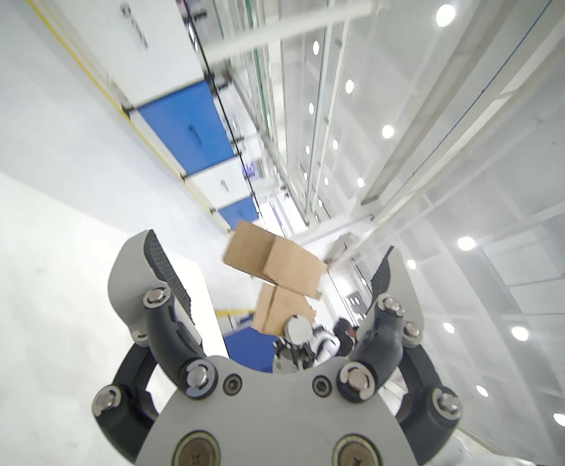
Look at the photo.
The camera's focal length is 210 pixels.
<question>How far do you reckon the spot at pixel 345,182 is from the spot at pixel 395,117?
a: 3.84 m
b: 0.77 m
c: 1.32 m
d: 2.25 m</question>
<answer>d</answer>
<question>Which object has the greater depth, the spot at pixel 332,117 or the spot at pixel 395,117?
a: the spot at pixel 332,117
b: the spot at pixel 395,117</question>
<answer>a</answer>
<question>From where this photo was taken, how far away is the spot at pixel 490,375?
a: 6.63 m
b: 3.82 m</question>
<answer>b</answer>
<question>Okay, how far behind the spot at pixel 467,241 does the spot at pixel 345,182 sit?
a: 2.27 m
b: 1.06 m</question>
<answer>a</answer>
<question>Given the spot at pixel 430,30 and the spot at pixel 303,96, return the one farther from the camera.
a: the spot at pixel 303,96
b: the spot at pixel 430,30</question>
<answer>a</answer>
